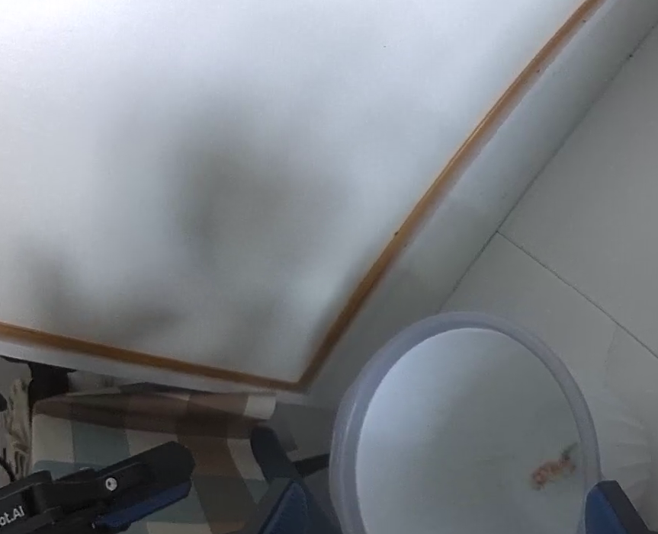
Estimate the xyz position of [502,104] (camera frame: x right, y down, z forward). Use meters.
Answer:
(0.170, -0.178, 0.451)

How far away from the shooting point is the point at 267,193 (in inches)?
16.14

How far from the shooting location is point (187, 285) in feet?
1.382

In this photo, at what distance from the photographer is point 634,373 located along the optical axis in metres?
0.376

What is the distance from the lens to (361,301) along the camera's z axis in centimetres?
51.9

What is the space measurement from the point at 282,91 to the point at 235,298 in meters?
0.199

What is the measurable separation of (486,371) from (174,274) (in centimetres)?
28.0

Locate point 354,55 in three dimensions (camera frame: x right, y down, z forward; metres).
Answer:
(0.011, -0.180, 0.370)

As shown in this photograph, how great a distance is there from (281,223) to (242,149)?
0.085 metres

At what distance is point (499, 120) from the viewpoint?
0.458m

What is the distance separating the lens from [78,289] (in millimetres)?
371

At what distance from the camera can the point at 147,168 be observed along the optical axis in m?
0.352

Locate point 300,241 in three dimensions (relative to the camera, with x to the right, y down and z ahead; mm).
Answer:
(-28, -25, 451)

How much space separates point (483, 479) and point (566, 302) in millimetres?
211

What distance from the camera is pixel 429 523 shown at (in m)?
0.331

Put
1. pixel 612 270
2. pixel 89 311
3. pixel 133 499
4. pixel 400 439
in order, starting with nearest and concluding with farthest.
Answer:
pixel 133 499 → pixel 400 439 → pixel 89 311 → pixel 612 270

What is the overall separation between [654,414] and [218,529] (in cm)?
43.2

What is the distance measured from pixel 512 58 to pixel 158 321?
1.405ft

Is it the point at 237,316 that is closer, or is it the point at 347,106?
the point at 347,106

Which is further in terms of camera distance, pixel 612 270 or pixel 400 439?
pixel 612 270

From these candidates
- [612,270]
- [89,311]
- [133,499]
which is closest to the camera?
[133,499]

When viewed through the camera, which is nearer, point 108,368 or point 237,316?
point 108,368

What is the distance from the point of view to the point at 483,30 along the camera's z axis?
39.6cm
